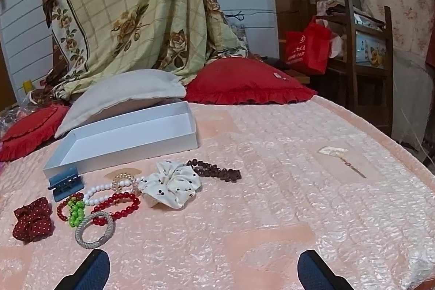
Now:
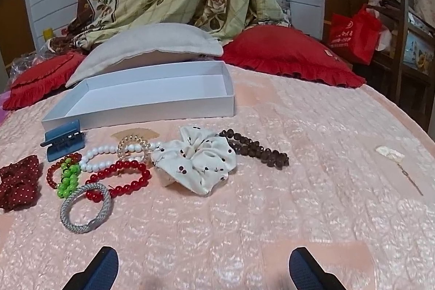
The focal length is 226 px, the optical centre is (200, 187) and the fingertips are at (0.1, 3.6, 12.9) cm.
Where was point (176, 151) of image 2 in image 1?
[155, 181]
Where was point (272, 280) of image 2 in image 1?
[233, 257]
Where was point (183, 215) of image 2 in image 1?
[166, 224]
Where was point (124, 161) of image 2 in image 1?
[119, 194]
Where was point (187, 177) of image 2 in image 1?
[165, 197]
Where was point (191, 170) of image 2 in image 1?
[167, 192]
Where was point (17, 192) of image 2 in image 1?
[36, 225]
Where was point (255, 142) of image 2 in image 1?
[214, 165]
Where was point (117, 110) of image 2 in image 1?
[105, 156]
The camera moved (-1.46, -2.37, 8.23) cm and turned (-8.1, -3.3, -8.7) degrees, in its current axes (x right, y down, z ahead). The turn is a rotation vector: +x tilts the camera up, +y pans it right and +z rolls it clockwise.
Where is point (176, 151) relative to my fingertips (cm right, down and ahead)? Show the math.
Same point in image 1: (155, 181)
Lens distortion: small
Corrected for the turn = (155, 181) rotated by (8.1, 3.3, 8.7) degrees = (172, 143)
Disparity in y = 143 - 151 = -8 px, too small to triangulate
Estimated depth ~ 22.0 cm
Right of the camera = (x - centre x) * depth / focal length = (176 - 200) * 22.0 / 226 = -2.3 cm
Down from the camera = (y - centre y) * depth / focal length = (151 - 187) * 22.0 / 226 = -3.5 cm
From the fingertips = (right, down, depth) - fingertips = (-2.3, -3.5, 22.0) - (0.1, 3.6, 12.9) = (-2.4, -7.1, 9.1) cm
Is that point where the fingertips would close? no
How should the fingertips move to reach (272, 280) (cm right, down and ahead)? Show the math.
Same point in image 1: (233, 257)
Lens distortion: too large to triangulate
Estimated depth ~ 15.2 cm
Right of the camera ~ 5.4 cm
Down from the camera ~ 7.0 cm
From the fingertips = (right, down, depth) - fingertips = (5.4, 7.0, 15.2) - (0.1, 3.6, 12.9) = (5.3, 3.4, 2.3) cm
Is that point where the fingertips would close? no
